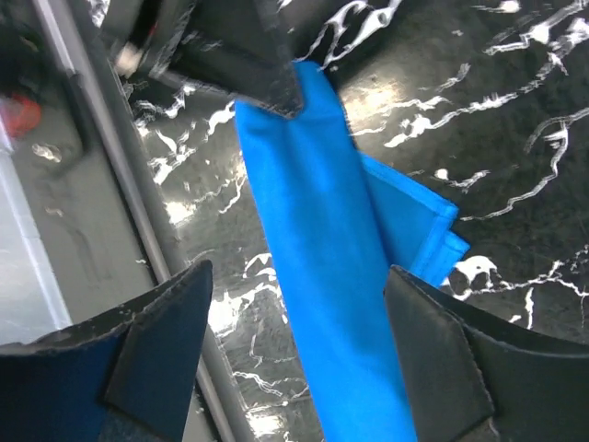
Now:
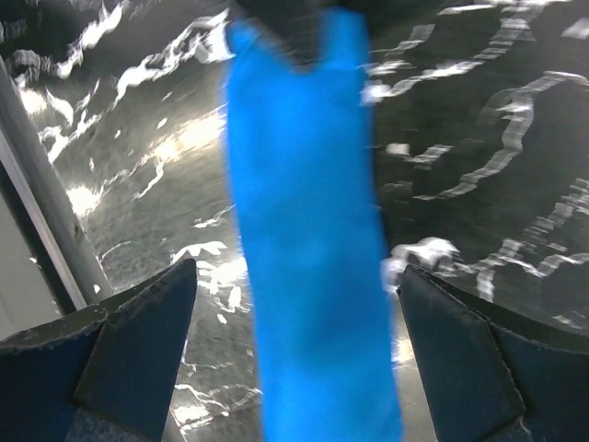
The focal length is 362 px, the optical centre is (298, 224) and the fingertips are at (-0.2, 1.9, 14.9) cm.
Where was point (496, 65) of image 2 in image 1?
[531, 98]
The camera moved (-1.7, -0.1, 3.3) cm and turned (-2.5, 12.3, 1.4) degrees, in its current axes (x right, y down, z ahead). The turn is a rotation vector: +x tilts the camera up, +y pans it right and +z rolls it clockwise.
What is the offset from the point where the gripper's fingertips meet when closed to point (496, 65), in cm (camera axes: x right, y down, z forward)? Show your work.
In image 1: (531, 98)
Lens distortion: small
Without the rotation = (531, 98) rotated by (2.5, -12.3, -1.4) degrees = (433, 90)
Disparity in x = 433 − 496 = -63 px
Pixels from centre = 433 − 298 = 135 px
Depth = (focal length × move right − pixels from centre × move ahead) / disparity = (362 × (-1.7) − 135 × 3.3) / (-63) = (-615.4 − 445.5) / (-63) = -1060.9 / (-63) = 16.8 cm
Right of the camera ≈ 9.3 cm
Down from the camera ≈ -7.5 cm
Offset = (right, down, depth) − fingertips = (9.3, -7.5, 16.8) − (-0.2, 1.9, 14.9) = (9.5, -9.4, 1.9) cm
Would the fingertips close on that exact spot? no
